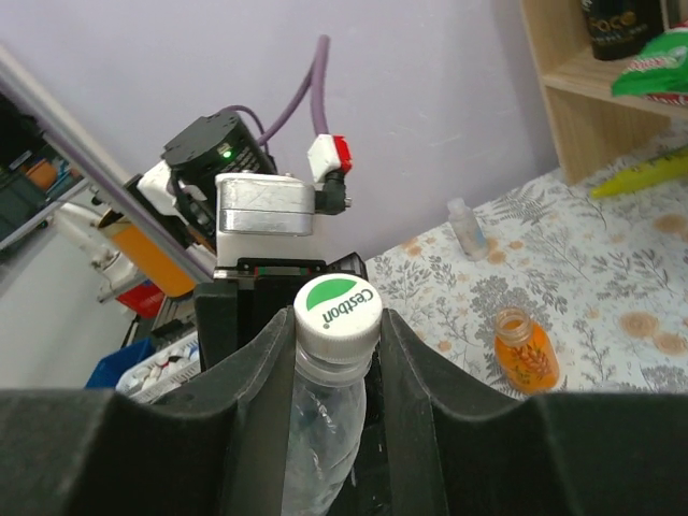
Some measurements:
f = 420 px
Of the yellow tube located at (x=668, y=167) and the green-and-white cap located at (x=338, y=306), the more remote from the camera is the yellow tube.
